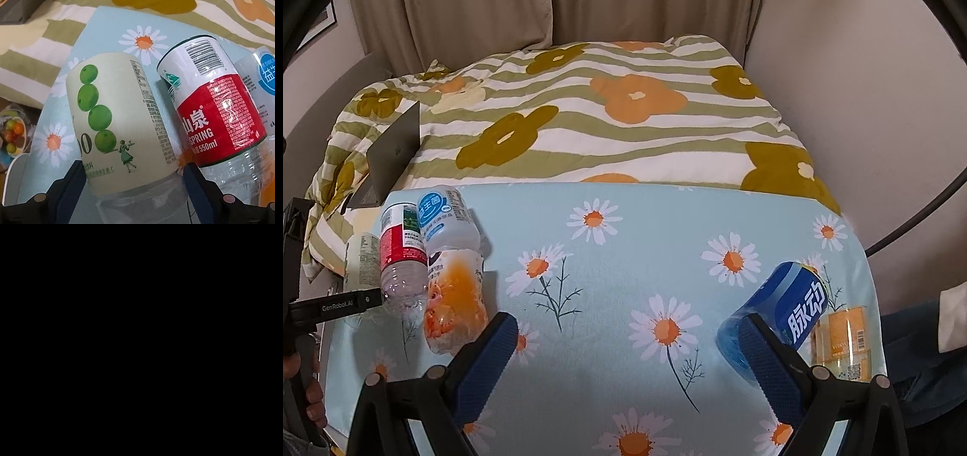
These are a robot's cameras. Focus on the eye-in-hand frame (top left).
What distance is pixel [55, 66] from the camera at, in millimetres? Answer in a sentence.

From the viewpoint of this photo, pixel [55, 66] is 426 millimetres away.

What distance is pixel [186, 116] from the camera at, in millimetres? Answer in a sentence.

From the viewpoint of this photo, pixel [186, 116] is 120 millimetres away.

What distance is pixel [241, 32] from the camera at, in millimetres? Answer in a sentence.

From the viewpoint of this photo, pixel [241, 32] is 415 millimetres away.

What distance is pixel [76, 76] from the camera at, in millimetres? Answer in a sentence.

From the viewpoint of this photo, pixel [76, 76] is 105 millimetres away.

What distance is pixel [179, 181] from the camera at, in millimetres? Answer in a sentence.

From the viewpoint of this photo, pixel [179, 181] is 100 millimetres away.

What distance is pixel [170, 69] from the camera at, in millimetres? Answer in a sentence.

From the viewpoint of this photo, pixel [170, 69] is 125 millimetres away.

